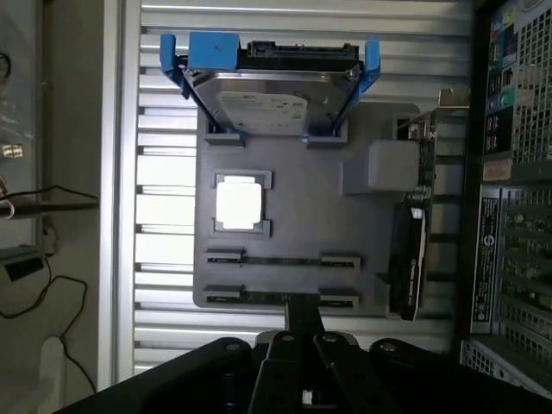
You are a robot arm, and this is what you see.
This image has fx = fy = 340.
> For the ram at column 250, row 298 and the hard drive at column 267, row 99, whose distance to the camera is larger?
the ram
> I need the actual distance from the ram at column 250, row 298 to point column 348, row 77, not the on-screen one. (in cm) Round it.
22 cm
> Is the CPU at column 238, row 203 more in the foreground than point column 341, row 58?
no
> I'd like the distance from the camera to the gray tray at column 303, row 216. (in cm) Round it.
33 cm
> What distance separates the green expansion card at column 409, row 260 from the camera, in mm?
261 mm
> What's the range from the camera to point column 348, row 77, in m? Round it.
0.19 m
